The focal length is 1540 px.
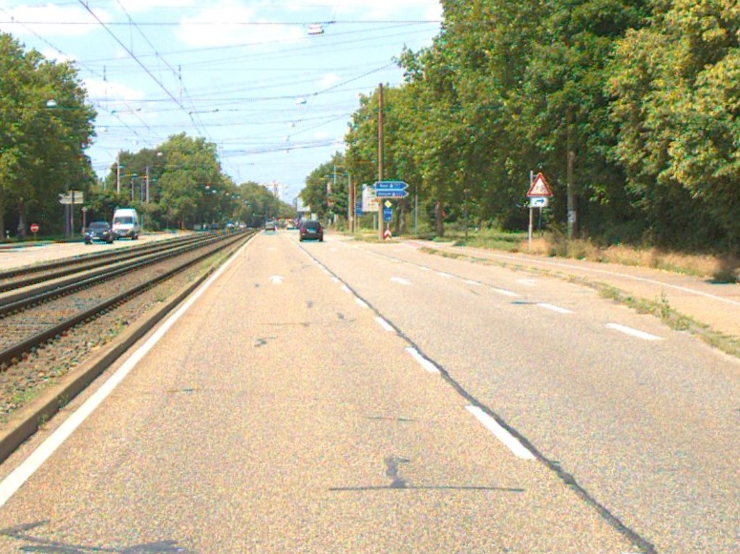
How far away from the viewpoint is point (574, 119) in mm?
63868

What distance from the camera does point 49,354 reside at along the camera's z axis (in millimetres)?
18419

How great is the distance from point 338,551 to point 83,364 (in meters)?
9.69

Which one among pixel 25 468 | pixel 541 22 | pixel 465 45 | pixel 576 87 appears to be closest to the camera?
pixel 25 468

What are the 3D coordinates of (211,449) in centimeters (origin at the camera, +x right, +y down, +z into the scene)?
(-114, 118, 1107)

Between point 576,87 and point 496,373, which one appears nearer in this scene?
point 496,373

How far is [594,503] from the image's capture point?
915 cm

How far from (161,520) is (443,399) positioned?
20.7 feet

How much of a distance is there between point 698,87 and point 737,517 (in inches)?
1225

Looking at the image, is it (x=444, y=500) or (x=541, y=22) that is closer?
(x=444, y=500)

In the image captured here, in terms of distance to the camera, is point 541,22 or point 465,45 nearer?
point 541,22

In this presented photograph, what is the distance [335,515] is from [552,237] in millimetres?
62273

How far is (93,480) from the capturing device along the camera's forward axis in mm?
9662

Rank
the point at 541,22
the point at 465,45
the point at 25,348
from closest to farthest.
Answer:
the point at 25,348
the point at 541,22
the point at 465,45

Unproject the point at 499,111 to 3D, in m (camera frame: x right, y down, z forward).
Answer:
(6.09, -7.43, 72.19)

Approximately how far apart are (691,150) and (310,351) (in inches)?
740

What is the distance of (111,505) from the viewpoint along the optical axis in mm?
8802

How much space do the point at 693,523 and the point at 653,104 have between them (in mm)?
35851

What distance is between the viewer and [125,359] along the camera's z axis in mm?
17811

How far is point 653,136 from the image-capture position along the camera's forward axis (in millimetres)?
44705

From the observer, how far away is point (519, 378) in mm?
16546

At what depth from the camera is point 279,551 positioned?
7.59m

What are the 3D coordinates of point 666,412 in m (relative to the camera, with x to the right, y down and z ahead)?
(2.58, 1.13, 13.64)
